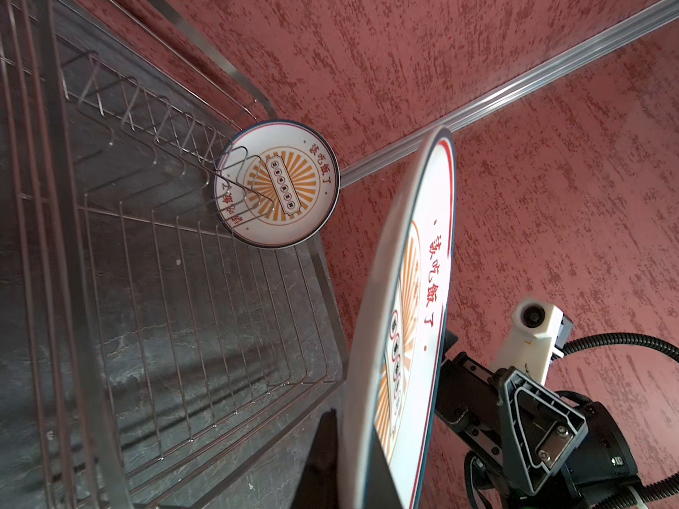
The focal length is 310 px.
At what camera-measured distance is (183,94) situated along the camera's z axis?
0.47 m

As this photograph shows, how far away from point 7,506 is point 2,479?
0.01 m

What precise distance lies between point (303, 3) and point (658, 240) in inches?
30.15

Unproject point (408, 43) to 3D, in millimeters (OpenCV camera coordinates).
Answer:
(124, -354, 546)

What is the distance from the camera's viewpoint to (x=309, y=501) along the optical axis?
6.4 cm

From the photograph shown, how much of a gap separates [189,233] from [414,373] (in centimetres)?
32.9

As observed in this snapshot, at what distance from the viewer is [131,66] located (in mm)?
394

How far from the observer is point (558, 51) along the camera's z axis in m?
0.68

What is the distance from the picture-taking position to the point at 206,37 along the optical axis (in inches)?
17.71

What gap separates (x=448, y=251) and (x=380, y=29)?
1.546 ft

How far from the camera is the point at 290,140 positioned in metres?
0.45

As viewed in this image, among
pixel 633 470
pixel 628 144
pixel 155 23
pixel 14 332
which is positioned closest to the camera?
pixel 14 332

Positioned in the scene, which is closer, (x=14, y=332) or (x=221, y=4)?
(x=14, y=332)

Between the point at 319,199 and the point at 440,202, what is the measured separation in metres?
0.29

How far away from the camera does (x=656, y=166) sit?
61.7cm

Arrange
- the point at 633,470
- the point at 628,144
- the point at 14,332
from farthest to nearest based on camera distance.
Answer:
the point at 628,144 > the point at 633,470 > the point at 14,332

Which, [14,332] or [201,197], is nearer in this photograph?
[14,332]

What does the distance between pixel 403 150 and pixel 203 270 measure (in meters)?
0.62

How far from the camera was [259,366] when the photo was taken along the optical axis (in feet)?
1.39

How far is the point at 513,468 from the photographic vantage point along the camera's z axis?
0.663 feet

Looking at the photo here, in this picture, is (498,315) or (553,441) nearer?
(553,441)

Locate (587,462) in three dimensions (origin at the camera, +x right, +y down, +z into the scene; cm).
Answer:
(21.5, 16.9, 26.5)

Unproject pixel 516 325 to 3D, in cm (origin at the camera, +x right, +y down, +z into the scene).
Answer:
(16.9, 6.3, 29.2)
